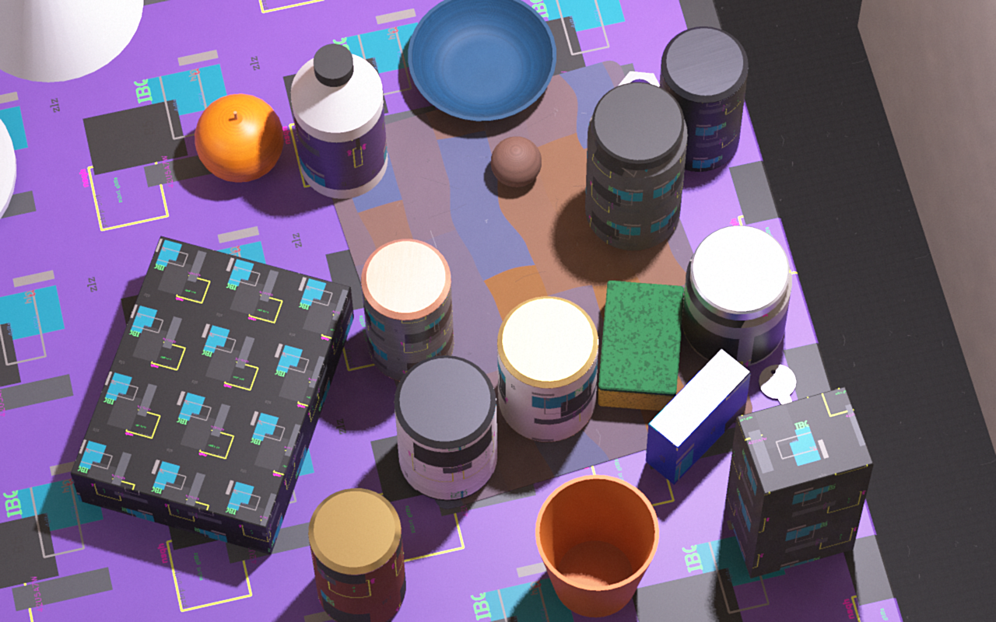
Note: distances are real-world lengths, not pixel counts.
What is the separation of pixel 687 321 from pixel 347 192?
0.29m

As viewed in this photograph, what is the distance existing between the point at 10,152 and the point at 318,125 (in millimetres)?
268

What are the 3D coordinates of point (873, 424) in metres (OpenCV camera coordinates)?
(0.379, 0.115, 3.490)

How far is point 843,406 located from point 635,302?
240 mm

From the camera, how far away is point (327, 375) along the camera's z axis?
261.3 centimetres

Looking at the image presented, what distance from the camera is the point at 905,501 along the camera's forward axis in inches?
136.00

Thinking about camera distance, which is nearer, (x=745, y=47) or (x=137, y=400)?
(x=137, y=400)

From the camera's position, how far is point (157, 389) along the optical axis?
2573mm

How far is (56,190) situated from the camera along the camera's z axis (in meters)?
2.71

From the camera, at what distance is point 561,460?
2.61 metres

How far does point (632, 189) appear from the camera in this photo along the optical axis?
2579mm

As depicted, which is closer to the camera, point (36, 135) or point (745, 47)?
point (36, 135)

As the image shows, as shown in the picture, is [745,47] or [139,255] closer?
[139,255]

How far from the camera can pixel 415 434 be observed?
2498 millimetres

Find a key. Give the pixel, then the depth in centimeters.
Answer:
(777,383), 262.9 centimeters

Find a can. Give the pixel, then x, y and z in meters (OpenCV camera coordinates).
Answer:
[547,368], at (0.036, 0.042, 2.518)

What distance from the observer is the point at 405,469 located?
101.49 inches

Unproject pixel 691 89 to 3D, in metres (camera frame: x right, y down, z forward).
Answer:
(0.146, -0.167, 2.602)

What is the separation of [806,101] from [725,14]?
0.13m
